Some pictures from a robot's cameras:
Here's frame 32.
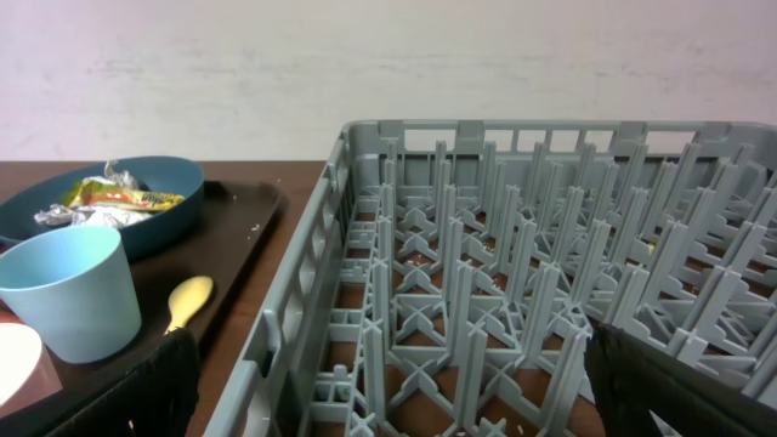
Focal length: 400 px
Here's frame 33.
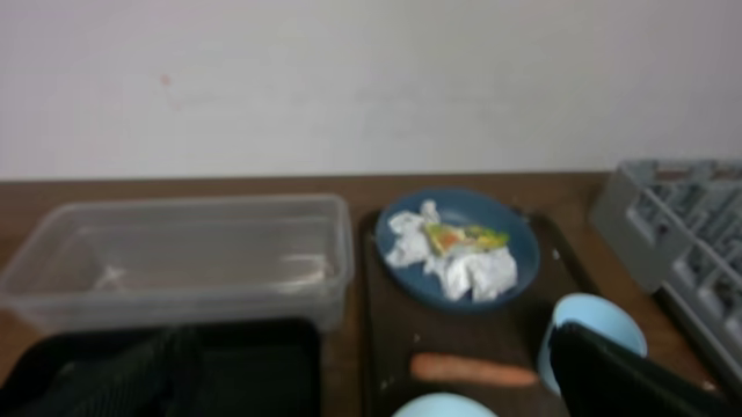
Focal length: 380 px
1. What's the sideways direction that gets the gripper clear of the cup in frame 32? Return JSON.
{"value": "right"}
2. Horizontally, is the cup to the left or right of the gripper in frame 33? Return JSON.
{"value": "right"}
